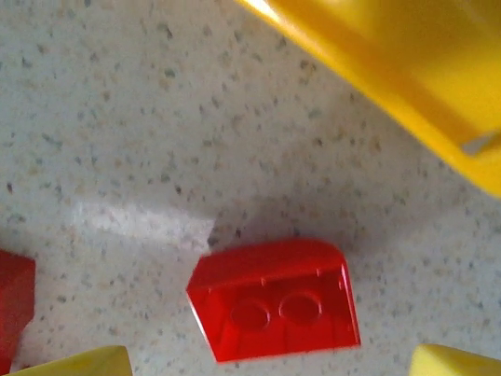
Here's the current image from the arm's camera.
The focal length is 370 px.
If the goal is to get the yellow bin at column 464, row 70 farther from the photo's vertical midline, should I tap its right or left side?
left
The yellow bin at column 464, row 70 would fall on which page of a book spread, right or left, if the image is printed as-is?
right
